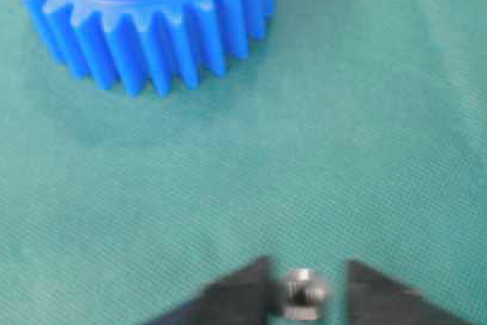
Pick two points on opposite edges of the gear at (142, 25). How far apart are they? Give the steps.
Physical span ~ 6.8 cm
Opposite edges: (35, 25), (264, 25)
Span in pixels = 264 - 35 = 229 px
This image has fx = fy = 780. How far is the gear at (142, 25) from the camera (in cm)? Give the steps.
Depth = focal length * physical span / span in pixels = 780 * 6.8 / 229 = 23.2 cm
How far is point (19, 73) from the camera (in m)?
0.24
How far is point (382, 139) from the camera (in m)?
0.23
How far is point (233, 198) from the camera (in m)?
0.22
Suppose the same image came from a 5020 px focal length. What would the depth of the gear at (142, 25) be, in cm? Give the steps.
Depth = focal length * physical span / span in pixels = 5020 * 6.8 / 229 = 149.1 cm
